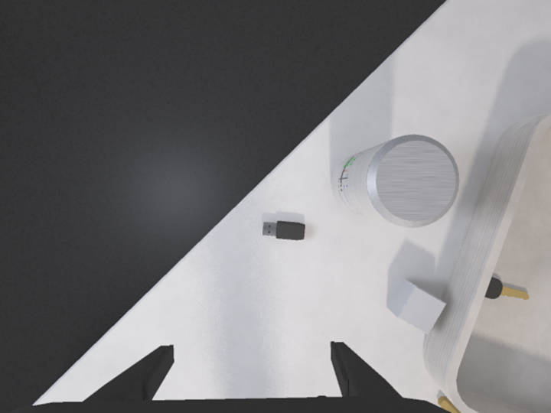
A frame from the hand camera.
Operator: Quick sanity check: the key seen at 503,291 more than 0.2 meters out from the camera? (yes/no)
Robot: yes
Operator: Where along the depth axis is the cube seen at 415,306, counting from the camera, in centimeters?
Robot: approximately 33 centimeters
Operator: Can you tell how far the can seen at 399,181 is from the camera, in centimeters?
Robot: approximately 22 centimeters
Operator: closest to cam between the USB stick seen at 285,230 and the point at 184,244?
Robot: the USB stick seen at 285,230
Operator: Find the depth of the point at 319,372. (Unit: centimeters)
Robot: approximately 36 centimeters
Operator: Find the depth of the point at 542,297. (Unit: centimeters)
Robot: approximately 36 centimeters
